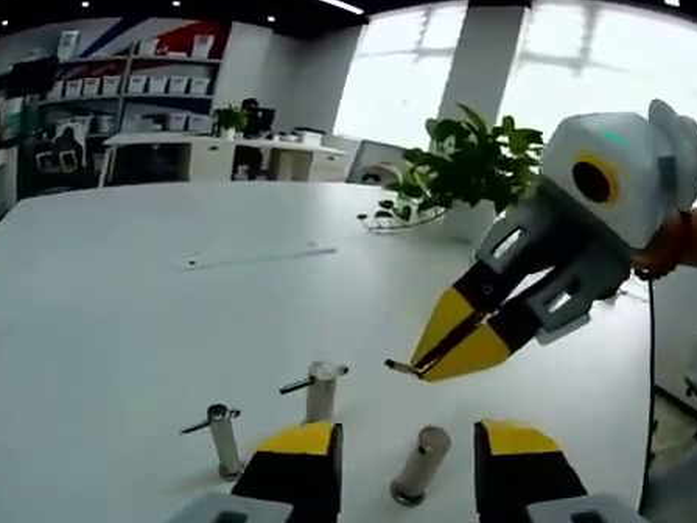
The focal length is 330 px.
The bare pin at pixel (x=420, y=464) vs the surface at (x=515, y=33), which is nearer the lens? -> bare pin at pixel (x=420, y=464)
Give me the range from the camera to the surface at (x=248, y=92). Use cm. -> 457.9
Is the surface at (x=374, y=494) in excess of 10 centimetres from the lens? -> Yep
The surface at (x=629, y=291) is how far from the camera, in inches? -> 31.2
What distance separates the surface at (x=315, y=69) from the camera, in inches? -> 178.2
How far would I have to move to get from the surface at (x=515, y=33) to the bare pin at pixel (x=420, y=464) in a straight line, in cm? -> 311.2
